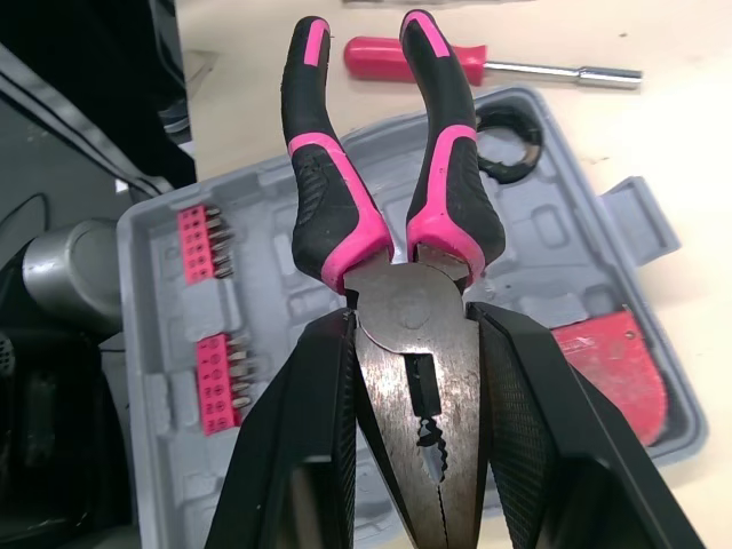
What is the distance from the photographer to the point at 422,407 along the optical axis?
79 mm

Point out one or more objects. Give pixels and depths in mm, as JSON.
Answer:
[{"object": "red tape measure", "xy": [618, 366], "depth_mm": 195}, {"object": "black tape roll", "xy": [509, 142], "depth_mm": 251}]

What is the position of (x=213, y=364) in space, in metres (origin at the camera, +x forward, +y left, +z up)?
(0.223, 0.078, -0.044)

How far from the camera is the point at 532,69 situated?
0.893 ft

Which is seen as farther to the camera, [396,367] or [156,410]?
[156,410]

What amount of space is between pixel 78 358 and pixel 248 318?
0.16m

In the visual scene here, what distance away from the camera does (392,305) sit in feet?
0.29

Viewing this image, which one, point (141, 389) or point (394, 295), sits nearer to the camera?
point (394, 295)

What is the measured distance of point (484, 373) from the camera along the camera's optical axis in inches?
3.26

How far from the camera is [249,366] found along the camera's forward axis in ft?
0.75

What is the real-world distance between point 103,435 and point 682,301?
1.161 ft

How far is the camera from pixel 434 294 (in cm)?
8.9

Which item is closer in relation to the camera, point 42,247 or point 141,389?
point 141,389

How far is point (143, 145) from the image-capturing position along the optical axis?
33.10 inches

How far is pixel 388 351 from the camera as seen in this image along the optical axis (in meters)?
0.08

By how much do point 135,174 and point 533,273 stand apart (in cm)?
88.8

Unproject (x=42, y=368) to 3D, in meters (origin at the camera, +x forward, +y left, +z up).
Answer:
(0.279, 0.206, -0.059)

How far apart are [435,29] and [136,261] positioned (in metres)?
0.20
